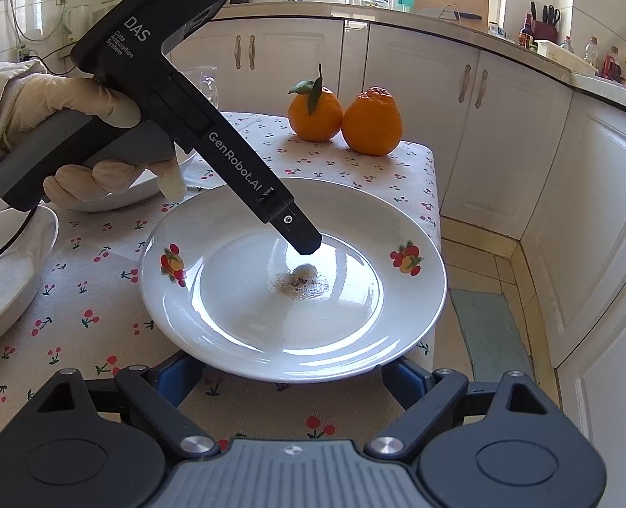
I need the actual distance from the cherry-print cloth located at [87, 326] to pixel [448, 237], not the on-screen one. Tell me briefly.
The Euclidean distance from the cherry-print cloth located at [87, 326] to pixel [448, 237] measures 131.3 centimeters.
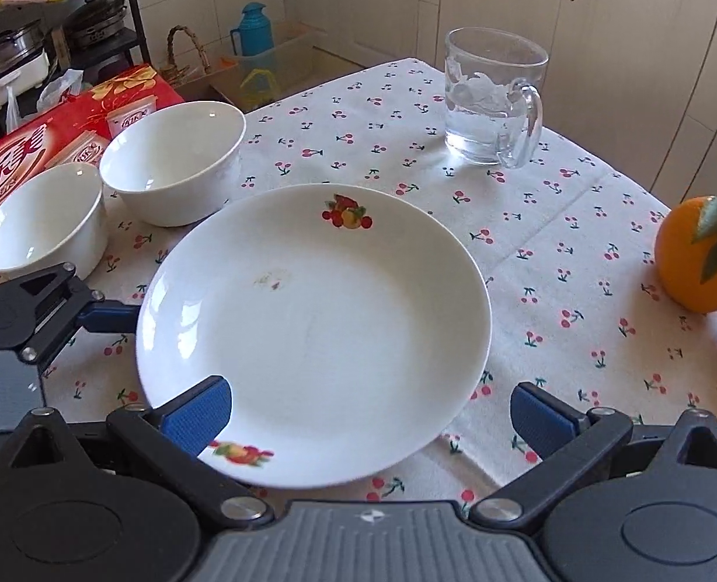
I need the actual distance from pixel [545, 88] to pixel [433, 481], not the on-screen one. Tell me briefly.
The Euclidean distance from pixel [545, 88] to pixel [433, 481] measures 109.7 centimeters.
